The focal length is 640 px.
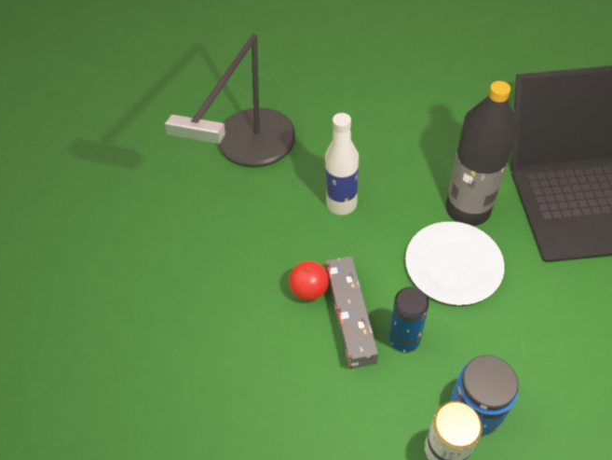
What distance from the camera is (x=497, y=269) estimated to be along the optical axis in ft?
3.739

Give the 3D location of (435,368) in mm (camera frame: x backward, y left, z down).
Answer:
(-1054, -213, 227)

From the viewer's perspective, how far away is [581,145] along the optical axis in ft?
4.102

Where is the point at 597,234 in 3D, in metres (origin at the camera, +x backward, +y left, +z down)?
(-1.173, -0.539, 0.009)

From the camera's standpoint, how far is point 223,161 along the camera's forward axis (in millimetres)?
1331

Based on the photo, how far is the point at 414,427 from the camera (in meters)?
1.001

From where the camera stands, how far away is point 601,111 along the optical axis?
122.2 centimetres

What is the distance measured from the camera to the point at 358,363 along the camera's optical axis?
1.046m

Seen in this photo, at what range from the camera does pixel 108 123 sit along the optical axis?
1.409 metres

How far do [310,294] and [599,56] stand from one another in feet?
3.035

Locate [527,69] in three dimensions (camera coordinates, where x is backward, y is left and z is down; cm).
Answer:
(-145.1, -50.9, -36.8)

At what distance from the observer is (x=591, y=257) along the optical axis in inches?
45.55

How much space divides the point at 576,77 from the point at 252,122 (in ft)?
2.136

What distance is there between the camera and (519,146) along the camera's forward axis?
124.5cm
